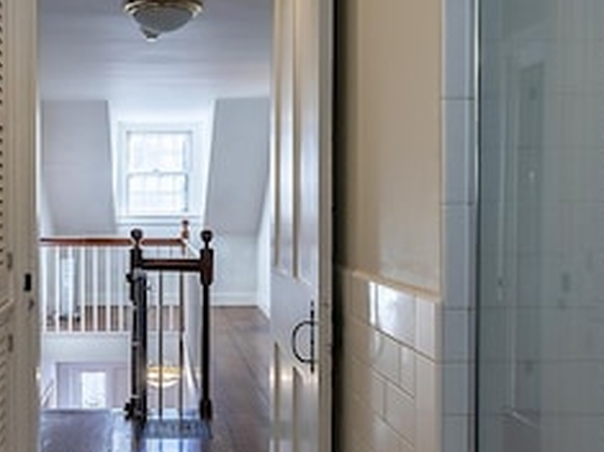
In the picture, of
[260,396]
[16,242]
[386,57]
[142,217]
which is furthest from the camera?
[142,217]

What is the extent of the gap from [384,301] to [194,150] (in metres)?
6.98

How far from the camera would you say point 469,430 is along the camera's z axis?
1249mm

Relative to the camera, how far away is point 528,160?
4.16 feet

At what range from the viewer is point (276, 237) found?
2394 mm

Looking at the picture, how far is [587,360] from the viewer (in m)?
1.28

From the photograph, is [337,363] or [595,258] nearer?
[595,258]

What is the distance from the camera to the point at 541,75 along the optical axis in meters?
1.26

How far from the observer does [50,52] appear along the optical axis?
15.3ft

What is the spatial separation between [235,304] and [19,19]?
6.65 metres

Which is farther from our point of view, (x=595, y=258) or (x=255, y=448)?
(x=255, y=448)

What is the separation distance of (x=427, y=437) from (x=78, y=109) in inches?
251

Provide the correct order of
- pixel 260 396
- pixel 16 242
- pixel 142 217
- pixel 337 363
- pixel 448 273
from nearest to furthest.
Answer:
pixel 448 273, pixel 337 363, pixel 16 242, pixel 260 396, pixel 142 217

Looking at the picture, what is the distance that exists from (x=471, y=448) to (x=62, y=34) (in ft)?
12.2

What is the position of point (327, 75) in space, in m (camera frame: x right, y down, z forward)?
(0.04, -0.33, 1.69)

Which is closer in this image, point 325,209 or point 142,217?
point 325,209

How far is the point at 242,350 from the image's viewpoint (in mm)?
6237

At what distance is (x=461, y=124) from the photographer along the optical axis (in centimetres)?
124

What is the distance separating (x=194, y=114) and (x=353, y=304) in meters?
6.39

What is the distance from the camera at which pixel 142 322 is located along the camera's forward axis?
4.21 m

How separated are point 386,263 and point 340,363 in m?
0.39

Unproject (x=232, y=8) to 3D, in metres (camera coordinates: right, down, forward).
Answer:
(-0.37, -1.12, 3.91)

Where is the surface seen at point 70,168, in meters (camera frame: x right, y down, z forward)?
(-2.42, -0.61, 7.63)
